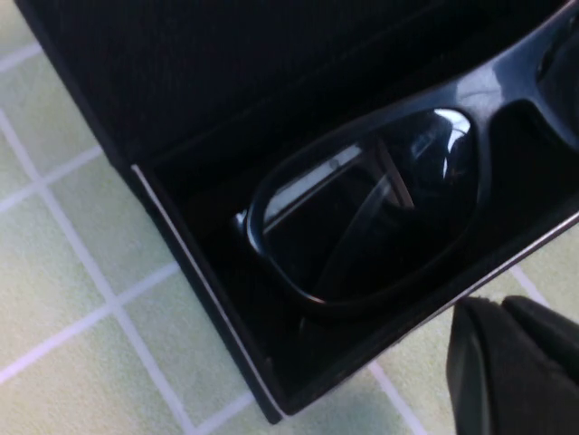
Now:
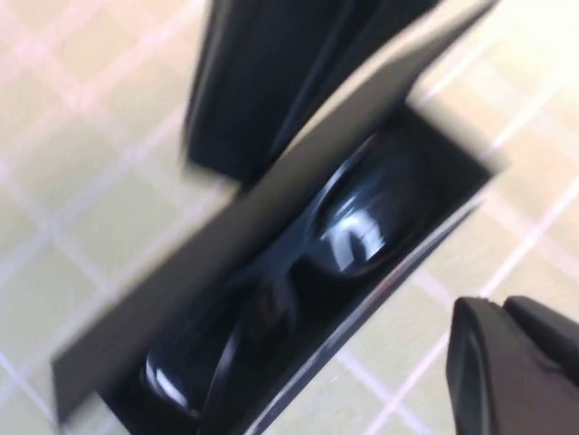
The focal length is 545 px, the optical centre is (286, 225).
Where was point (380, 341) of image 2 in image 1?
[564, 268]
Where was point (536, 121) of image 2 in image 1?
out of view
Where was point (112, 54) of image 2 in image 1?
out of view
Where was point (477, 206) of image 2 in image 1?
out of view
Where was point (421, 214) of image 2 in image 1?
out of view
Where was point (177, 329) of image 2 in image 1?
[300, 168]
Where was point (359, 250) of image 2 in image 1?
out of view
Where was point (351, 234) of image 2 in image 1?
out of view
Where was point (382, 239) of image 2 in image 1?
out of view
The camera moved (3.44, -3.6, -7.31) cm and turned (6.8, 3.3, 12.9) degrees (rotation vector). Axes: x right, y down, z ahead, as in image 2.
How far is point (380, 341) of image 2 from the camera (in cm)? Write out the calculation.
In image 1: (564, 268)
Lens distortion: small
With the camera's turn undone = (564, 268) rotated by (-6.8, -3.3, -12.9) degrees = (538, 272)
Parallax in x = 538 - 380 = 158 px
Pixels from centre = 538 - 286 = 252 px
Depth = (focal length × move right - pixels from centre × move ahead) / parallax = (545 × 3.44 - 252 × (-7.31)) / 158 = (1874.8 - (-1842.12)) / 158 = 3716.92 / 158 = 23.5 cm
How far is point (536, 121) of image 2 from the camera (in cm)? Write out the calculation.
In image 1: out of view, so can't triangulate
Depth by eye ≈ 27.5 cm
